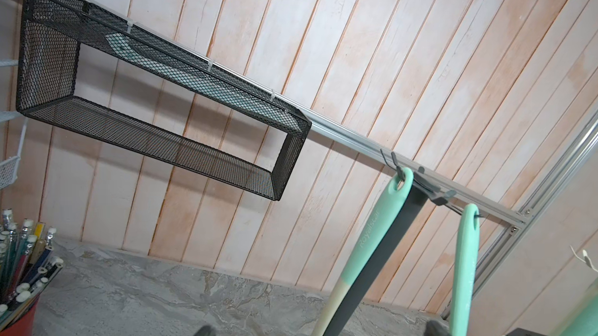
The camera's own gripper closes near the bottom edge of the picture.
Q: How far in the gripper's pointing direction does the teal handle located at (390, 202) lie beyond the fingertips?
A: Approx. 11.6 cm.
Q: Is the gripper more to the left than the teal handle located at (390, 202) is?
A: yes
